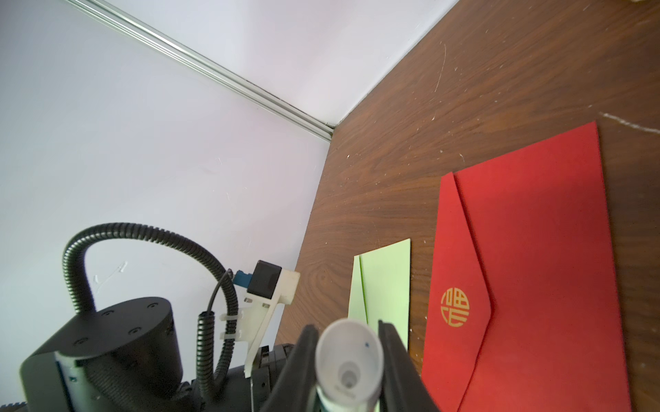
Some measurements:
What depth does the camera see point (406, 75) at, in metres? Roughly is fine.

about 0.43 m

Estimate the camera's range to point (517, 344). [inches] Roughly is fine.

about 6 in

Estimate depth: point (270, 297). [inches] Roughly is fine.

about 9 in

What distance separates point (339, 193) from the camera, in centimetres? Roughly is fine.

about 54 cm

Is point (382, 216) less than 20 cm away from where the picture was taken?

no

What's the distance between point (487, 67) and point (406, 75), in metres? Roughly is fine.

about 0.21 m

